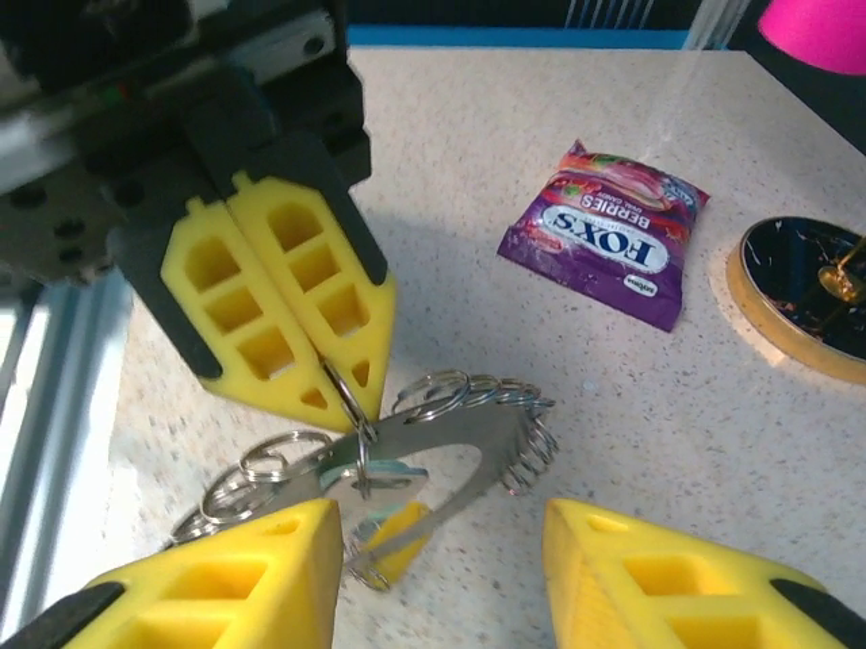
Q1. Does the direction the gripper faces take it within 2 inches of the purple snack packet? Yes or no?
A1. no

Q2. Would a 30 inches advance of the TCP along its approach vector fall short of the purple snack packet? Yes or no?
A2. no

